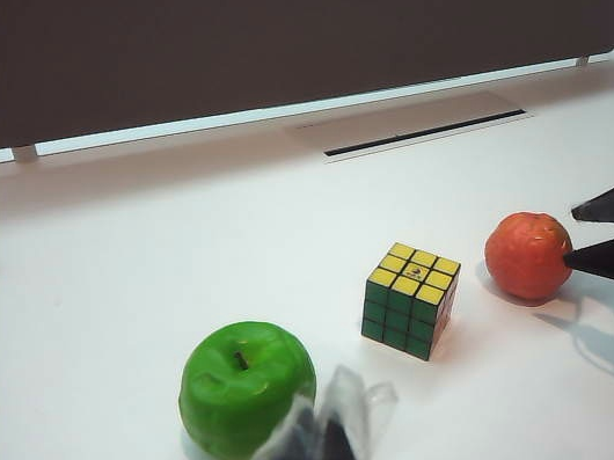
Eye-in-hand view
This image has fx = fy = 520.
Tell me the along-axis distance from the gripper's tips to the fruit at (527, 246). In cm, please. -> Still 31.7 cm.
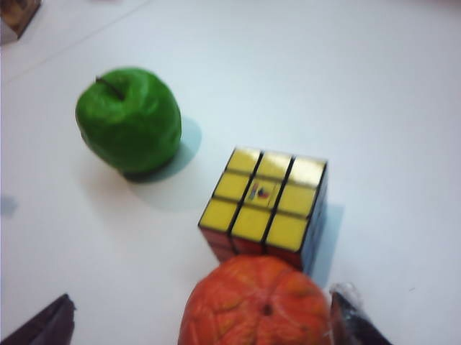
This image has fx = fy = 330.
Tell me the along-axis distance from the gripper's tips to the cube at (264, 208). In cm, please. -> Still 7.5 cm.
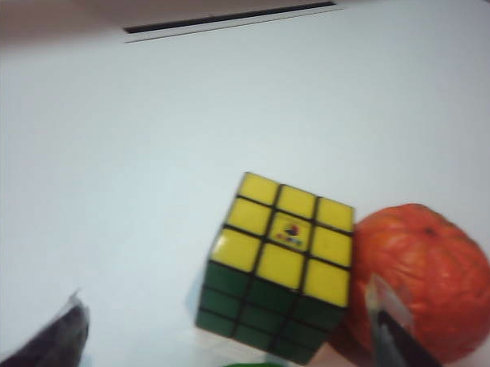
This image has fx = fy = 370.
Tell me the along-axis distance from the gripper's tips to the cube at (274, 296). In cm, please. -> Still 3.8 cm.
